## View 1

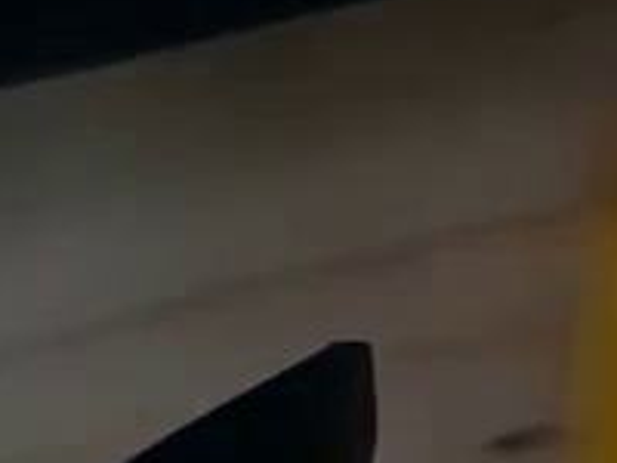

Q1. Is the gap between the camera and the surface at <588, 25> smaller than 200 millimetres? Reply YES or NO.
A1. YES.

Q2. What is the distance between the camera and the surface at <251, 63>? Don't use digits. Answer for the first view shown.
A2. One hundred thirty-seven millimetres.

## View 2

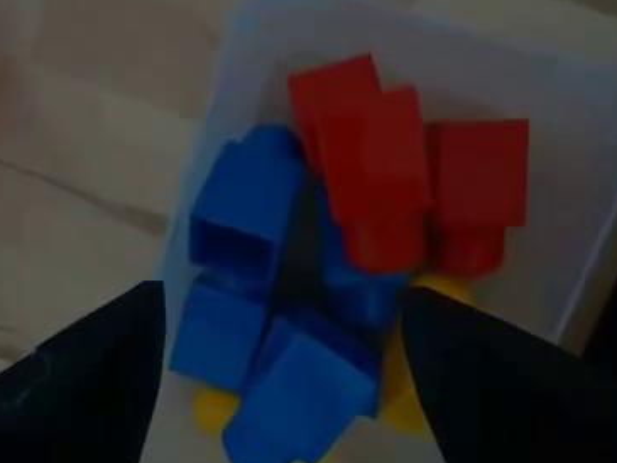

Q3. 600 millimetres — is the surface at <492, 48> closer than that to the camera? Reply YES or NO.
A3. YES.

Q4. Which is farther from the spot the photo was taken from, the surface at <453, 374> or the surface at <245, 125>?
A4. The surface at <245, 125>.

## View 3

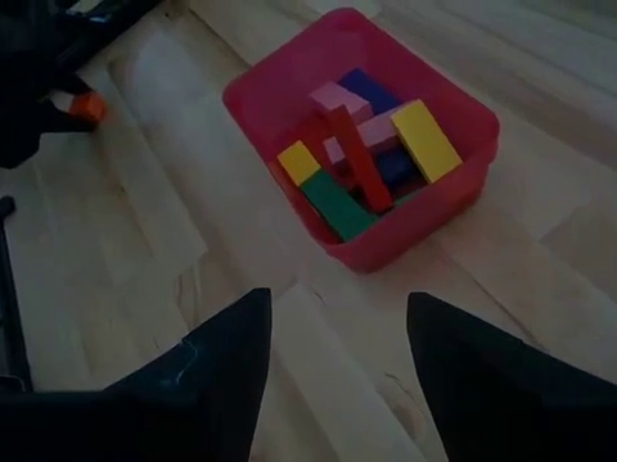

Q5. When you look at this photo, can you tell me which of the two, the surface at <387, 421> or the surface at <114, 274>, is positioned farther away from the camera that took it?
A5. The surface at <114, 274>.

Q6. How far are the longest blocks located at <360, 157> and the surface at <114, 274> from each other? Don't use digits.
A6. Two hundred fifty millimetres.

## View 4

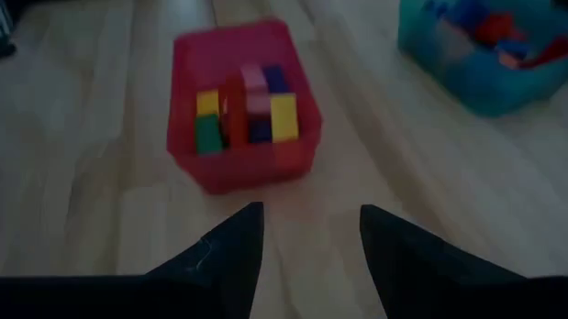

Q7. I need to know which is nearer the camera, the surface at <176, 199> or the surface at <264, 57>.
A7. The surface at <176, 199>.

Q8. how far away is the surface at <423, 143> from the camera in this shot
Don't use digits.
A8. Three hundred three millimetres.

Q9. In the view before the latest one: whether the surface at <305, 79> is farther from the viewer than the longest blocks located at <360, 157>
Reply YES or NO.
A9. YES.

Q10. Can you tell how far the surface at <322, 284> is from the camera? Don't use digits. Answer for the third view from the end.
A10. Two hundred thirty millimetres.

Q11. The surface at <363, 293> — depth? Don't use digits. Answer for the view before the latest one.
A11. Two hundred eighty-nine millimetres.

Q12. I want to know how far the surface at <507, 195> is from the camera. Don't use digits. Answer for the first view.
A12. One hundred thirty-four millimetres.

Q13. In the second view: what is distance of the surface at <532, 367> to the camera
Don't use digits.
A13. Seventy-five millimetres.

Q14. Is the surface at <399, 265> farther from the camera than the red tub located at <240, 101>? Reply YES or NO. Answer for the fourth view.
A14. NO.

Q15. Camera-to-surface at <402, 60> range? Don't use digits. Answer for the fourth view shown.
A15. Three hundred eighty-six millimetres.

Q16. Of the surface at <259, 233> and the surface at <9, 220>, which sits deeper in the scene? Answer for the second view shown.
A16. The surface at <9, 220>.

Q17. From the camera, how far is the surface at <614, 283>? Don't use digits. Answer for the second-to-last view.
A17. Two hundred thirty-nine millimetres.

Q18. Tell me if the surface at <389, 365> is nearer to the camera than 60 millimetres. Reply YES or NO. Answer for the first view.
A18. NO.

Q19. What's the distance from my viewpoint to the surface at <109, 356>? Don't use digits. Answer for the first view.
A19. One hundred forty-eight millimetres.

